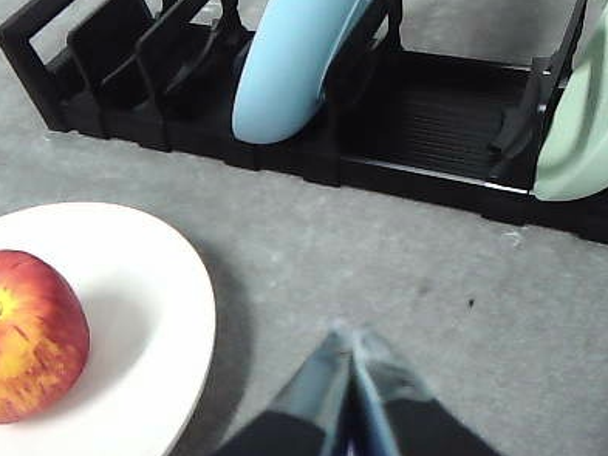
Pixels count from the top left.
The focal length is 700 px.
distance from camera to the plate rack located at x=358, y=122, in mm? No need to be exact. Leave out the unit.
416
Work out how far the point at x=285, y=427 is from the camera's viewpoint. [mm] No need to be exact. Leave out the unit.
92
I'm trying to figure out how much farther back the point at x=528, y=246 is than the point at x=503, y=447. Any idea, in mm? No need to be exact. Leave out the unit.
64
